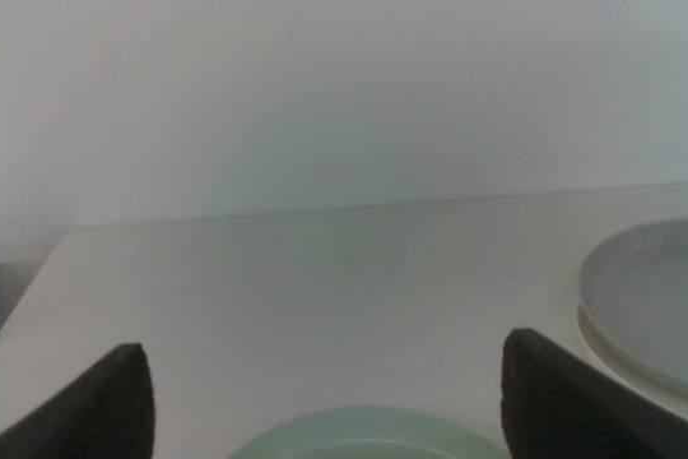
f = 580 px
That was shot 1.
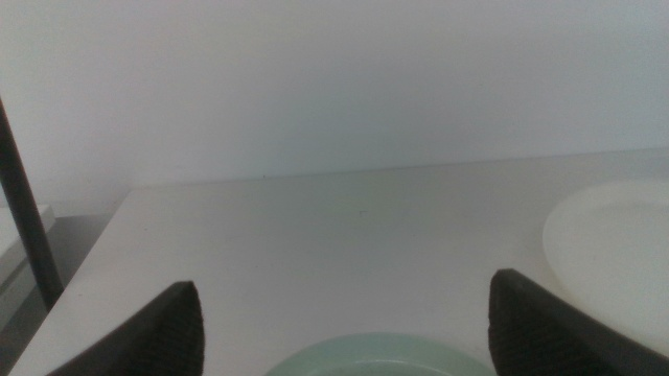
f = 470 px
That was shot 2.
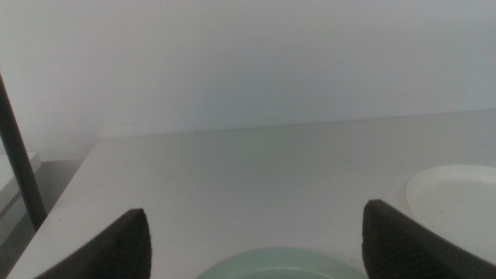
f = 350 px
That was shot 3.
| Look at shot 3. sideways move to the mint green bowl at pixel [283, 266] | Right 3.1 centimetres |
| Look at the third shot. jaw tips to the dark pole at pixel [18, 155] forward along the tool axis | 25.4 centimetres |
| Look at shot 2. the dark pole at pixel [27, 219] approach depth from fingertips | 25.3 centimetres |
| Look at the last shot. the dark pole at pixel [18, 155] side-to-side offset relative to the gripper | Left 25.4 centimetres |
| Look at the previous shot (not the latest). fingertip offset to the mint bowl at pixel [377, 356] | Right 2.8 centimetres, down 16.8 centimetres, forward 18.1 centimetres |
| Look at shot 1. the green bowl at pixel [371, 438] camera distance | 34.4 centimetres |
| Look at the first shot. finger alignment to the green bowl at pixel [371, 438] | Right 3.1 centimetres, down 16.6 centimetres |
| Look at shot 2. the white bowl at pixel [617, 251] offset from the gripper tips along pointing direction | 30.6 centimetres |
